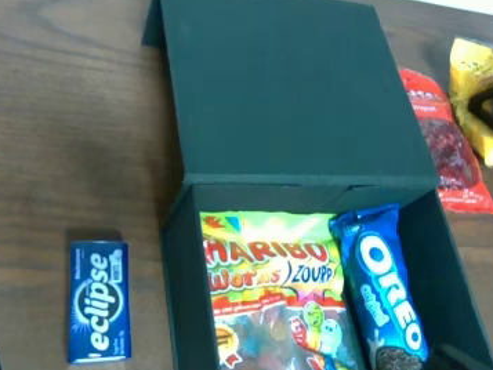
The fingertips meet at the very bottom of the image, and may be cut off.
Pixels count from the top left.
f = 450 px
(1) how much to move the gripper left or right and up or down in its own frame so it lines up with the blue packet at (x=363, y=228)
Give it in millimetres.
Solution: 122 mm right; 94 mm down.
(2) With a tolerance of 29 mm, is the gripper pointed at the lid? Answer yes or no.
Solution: No.
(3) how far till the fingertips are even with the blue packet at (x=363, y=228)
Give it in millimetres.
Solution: 235 mm.
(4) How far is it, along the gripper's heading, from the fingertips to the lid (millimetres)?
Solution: 249 mm.
